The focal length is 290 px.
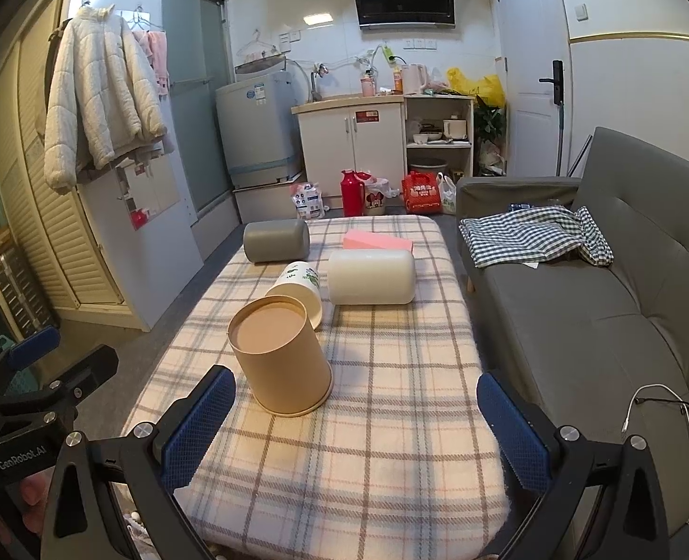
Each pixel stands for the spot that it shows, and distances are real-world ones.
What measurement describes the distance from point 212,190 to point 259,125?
21.78 inches

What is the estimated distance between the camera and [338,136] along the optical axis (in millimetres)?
1797

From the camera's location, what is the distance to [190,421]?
7.2 cm

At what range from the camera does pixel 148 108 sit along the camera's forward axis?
80.8 centimetres

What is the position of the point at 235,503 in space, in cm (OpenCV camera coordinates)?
(-9.5, 18.7, 17.9)

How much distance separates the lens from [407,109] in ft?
5.966

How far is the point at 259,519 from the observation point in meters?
0.168

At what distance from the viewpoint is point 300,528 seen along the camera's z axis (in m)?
0.161

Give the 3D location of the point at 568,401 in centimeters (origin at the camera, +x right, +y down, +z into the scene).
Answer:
(41.2, 22.4, 38.4)

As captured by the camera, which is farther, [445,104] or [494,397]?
[445,104]

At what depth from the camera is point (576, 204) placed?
2.801ft

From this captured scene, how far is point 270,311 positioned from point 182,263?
1.478 meters

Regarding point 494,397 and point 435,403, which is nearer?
point 494,397

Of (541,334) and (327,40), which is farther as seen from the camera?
(327,40)

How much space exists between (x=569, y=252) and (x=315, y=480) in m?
0.941

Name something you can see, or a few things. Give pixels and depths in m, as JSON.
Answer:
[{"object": "sofa", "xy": [593, 299], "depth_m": 0.569}, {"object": "checked cloth", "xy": [536, 235], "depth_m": 0.778}]

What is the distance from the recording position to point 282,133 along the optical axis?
175.5 centimetres

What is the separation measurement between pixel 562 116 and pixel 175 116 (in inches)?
79.95
